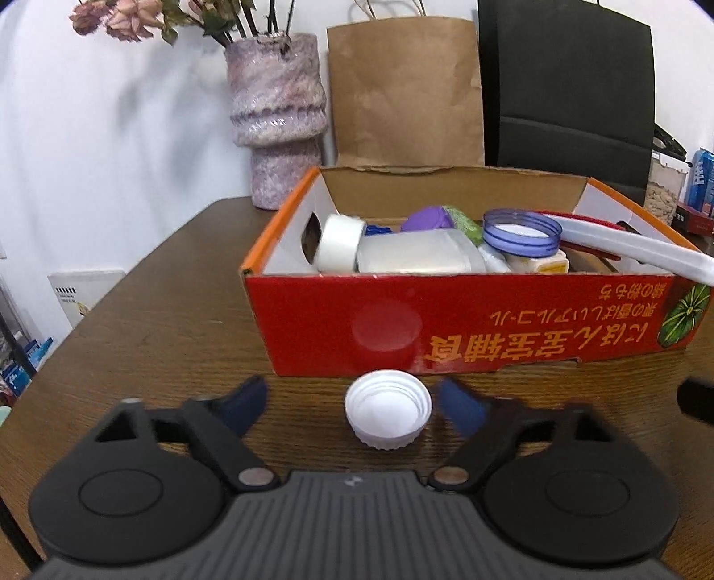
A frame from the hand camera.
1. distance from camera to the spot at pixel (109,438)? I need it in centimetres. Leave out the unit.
6.8
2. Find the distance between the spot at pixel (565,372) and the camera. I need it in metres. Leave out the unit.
0.169
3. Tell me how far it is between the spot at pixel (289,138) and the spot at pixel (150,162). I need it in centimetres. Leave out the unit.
35.6
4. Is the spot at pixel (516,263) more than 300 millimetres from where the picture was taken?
No
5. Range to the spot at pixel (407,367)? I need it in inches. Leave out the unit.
6.9
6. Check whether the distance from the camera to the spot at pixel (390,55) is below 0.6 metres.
Yes
